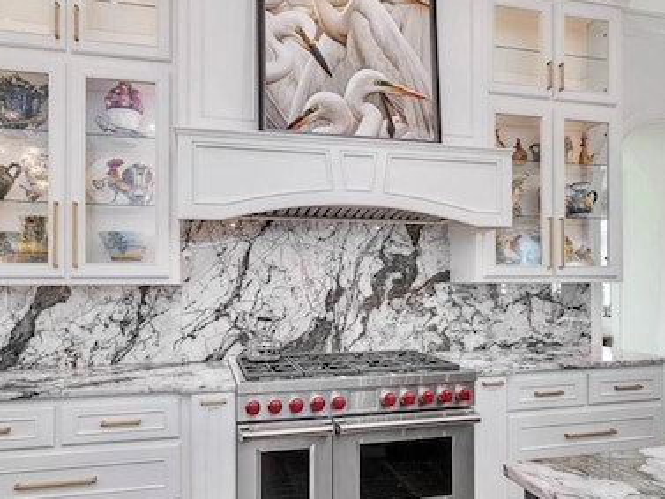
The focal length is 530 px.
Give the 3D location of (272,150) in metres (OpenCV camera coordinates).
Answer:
(-0.28, -0.45, 2.49)

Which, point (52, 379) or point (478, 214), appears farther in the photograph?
point (478, 214)

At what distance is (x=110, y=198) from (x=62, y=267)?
15.4 inches

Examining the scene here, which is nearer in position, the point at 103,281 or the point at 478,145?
the point at 103,281

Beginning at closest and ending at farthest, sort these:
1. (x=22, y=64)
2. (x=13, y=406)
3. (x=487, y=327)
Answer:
(x=13, y=406) → (x=22, y=64) → (x=487, y=327)

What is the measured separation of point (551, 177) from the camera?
10.4 feet

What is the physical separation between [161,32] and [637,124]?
3.19 m

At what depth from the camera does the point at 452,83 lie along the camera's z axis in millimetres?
2895

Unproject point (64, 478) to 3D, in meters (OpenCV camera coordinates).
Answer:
(-1.09, 0.93, 2.04)

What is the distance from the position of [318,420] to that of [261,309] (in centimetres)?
80

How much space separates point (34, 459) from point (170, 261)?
101 cm

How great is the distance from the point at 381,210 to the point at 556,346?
1541 millimetres

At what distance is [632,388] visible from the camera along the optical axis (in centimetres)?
292

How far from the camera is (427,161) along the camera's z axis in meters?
2.73

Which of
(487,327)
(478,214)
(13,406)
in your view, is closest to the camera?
(13,406)

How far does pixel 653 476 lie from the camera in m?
1.16

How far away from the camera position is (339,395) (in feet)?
7.71

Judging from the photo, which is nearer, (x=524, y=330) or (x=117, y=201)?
(x=117, y=201)

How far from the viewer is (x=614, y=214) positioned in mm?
3269

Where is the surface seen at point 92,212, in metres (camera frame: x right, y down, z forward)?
(-1.15, -0.17, 2.50)

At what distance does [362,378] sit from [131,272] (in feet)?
3.89

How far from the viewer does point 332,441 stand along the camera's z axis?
91.6 inches

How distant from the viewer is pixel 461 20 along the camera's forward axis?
2.93 m
